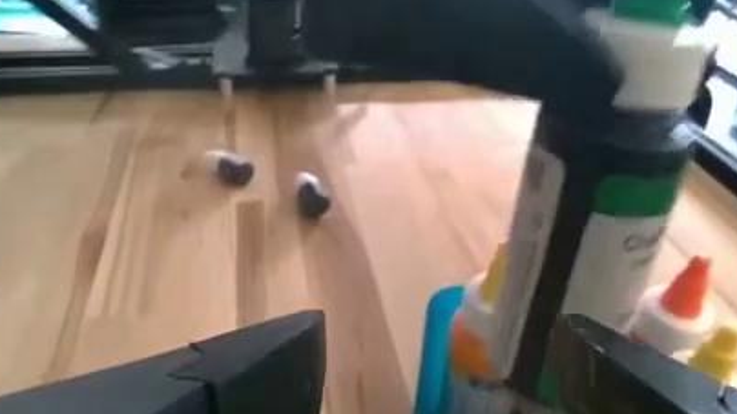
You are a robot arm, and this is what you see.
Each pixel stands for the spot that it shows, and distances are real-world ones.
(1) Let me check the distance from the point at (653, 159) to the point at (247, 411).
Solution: 4.5 in
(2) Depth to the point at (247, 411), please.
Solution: 2.8 in
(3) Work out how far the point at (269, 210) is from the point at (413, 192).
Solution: 4.5 in
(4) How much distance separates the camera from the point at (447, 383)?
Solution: 9.9 in
